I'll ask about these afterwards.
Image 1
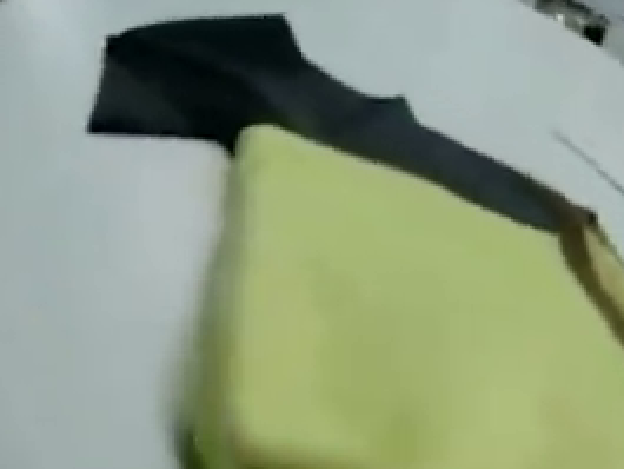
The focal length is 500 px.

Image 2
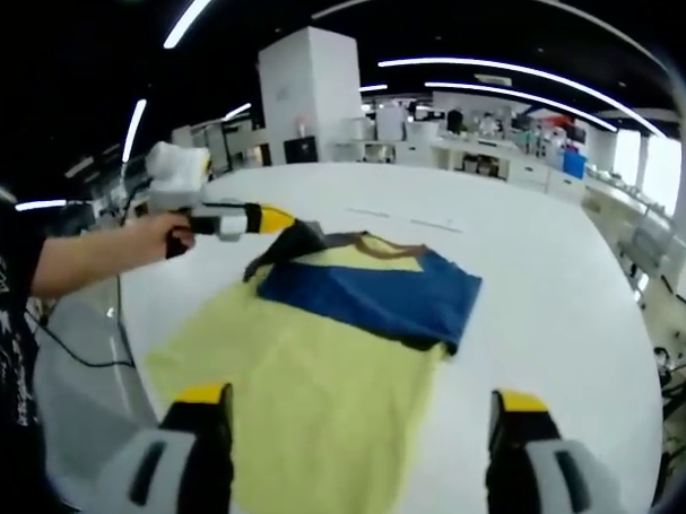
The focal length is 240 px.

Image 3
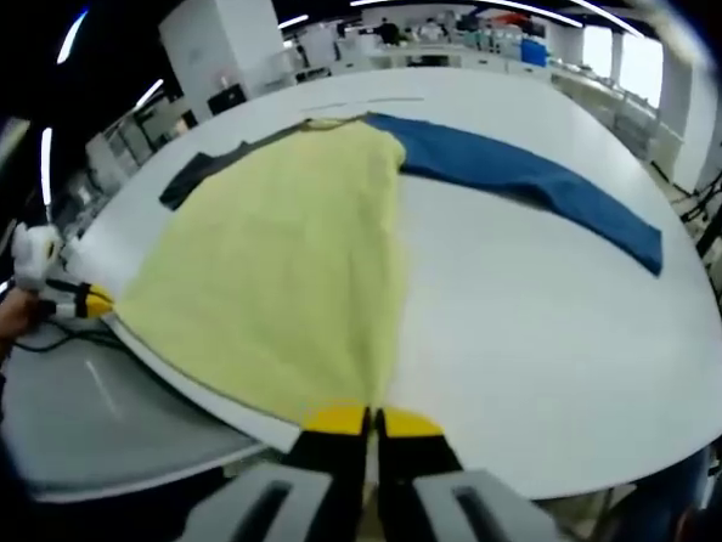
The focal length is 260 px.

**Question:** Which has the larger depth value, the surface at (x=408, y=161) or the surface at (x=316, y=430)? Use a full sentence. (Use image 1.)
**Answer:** Between the surface at (x=316, y=430) and the surface at (x=408, y=161), the one that lies farther from the camera is the surface at (x=408, y=161).

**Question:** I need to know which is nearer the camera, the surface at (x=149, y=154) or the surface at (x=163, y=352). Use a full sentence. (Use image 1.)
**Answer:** Of the surface at (x=149, y=154) and the surface at (x=163, y=352), the lower depth value goes to the surface at (x=163, y=352).

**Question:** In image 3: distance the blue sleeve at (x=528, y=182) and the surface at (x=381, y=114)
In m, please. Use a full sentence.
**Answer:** The 3D distance between the blue sleeve at (x=528, y=182) and the surface at (x=381, y=114) comes to 0.286 meters.

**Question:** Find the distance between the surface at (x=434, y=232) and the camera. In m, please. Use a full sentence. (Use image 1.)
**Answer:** The estimated depth of the surface at (x=434, y=232) from the camera is 0.211 meters.

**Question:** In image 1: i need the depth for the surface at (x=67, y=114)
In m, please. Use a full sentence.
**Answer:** The estimated depth of the surface at (x=67, y=114) from the camera is 0.261 meters.

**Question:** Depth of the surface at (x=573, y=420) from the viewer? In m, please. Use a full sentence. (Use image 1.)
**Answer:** As far as I can tell, the surface at (x=573, y=420) is 0.151 meters from the camera.

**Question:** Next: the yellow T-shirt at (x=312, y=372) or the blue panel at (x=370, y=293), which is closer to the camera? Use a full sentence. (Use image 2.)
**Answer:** Of the two, the yellow T-shirt at (x=312, y=372) and the blue panel at (x=370, y=293), the one nearest the camera is the yellow T-shirt.

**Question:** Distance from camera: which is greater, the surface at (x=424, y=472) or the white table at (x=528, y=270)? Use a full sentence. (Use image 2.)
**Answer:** From the camera's viewpoint, the farther of the surface at (x=424, y=472) and the white table at (x=528, y=270) is the white table at (x=528, y=270).

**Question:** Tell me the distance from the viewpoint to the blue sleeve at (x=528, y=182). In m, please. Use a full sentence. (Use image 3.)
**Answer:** In camera coordinates, the blue sleeve at (x=528, y=182) has a depth of 0.184 meters.

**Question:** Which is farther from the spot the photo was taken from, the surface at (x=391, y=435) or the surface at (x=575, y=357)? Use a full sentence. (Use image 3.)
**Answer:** Out of the surface at (x=391, y=435) and the surface at (x=575, y=357), the one further from the camera is the surface at (x=575, y=357).

